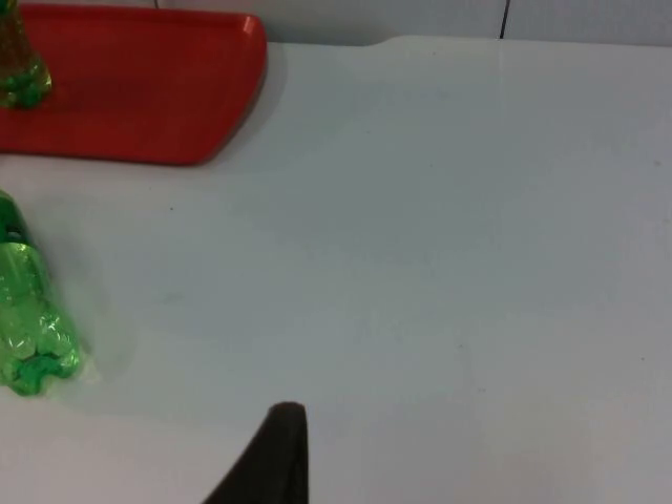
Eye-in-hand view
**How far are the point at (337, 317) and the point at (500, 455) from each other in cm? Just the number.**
15.0

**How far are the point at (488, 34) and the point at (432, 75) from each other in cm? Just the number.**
9.7

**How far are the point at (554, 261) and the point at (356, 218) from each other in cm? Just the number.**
16.5

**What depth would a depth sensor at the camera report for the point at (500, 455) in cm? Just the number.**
40.9

